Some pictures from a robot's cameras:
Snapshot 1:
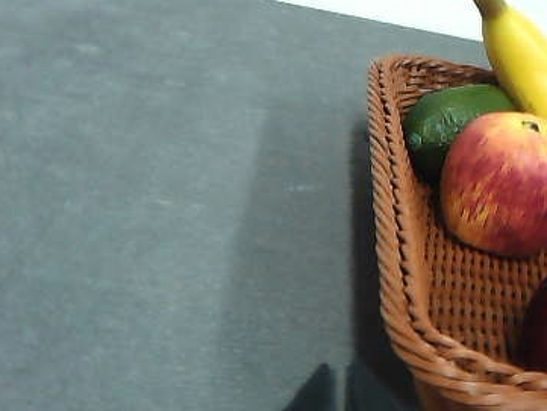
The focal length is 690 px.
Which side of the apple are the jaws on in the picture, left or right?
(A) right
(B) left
B
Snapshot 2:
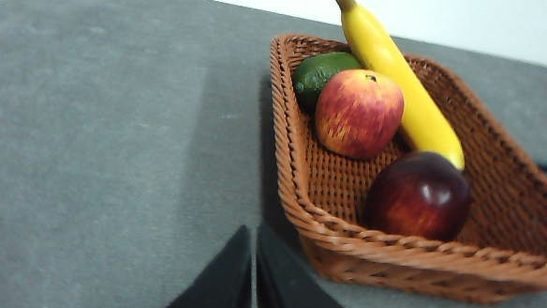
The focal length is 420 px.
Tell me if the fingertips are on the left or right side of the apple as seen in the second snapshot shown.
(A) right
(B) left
B
